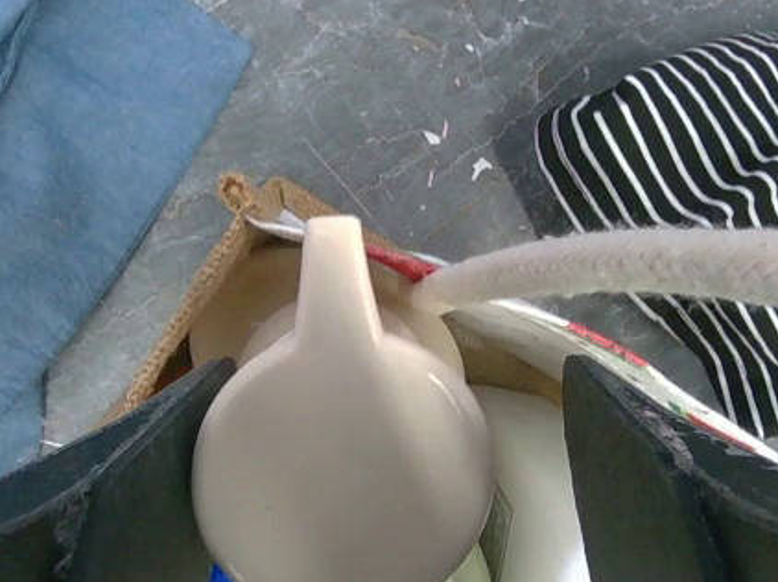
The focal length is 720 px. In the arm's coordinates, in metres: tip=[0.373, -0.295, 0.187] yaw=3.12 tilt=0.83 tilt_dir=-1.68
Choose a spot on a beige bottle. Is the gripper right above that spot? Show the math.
Beige bottle: at (343, 472)
Where the gripper would land: (398, 369)
Offset right in the image ≈ -0.012 m
Offset up in the image ≈ -0.009 m
Image right, in the arm's axes = (cos(yaw), sin(yaw)) = (cos(3.12), sin(3.12)) = (-1.000, 0.022)
Image up, in the arm's axes = (-sin(yaw), cos(yaw)) = (-0.022, -1.000)
Move = offset right * image right + offset up * image up = -0.012 * (-1.000, 0.022) + (-0.009) * (-0.022, -1.000) = (0.012, 0.009) m
Goal = tip + move = (0.373, -0.295) + (0.012, 0.009) = (0.385, -0.286) m
Length of the move = sqrt(0.012^2 + 0.009^2) = 0.015 m
Lined up (within 0.02 m)? 0.015 < 0.02, so yes
